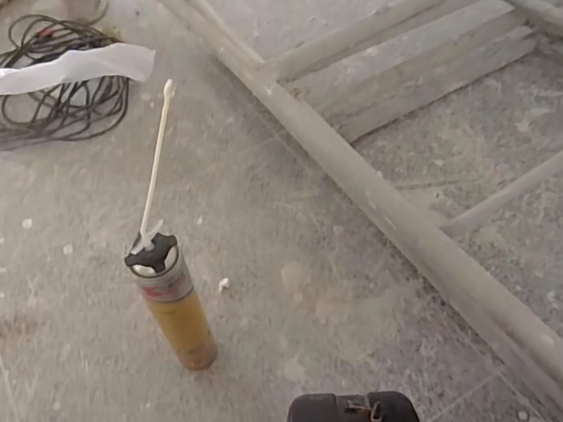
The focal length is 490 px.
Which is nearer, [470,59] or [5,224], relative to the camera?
[5,224]

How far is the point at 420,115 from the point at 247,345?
0.643 m

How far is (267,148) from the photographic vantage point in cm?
107.1

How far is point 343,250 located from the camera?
899 mm

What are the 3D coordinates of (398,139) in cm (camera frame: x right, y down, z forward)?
(24.9, -15.4, 107.4)

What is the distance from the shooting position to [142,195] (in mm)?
1005

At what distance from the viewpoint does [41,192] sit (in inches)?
40.03

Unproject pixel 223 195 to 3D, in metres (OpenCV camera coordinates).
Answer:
(-0.119, -0.032, 0.997)

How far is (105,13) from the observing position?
4.681ft

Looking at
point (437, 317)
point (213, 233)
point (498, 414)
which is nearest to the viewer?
point (498, 414)

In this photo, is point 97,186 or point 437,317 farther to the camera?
point 97,186

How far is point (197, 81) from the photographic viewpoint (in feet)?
4.034

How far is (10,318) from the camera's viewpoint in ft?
2.763

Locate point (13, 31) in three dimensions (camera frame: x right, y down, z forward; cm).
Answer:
(-73.4, -49.1, 130.3)

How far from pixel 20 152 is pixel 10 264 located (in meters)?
0.306

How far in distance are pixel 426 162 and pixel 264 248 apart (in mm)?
385

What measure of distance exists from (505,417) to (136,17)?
1.345m

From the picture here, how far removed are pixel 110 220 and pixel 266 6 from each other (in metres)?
0.819

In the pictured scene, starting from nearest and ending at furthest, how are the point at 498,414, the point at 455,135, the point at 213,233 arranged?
the point at 498,414 < the point at 213,233 < the point at 455,135

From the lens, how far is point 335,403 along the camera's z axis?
52.9 centimetres

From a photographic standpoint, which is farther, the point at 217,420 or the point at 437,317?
the point at 437,317

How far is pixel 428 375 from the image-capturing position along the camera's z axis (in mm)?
764

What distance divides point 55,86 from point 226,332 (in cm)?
76.1
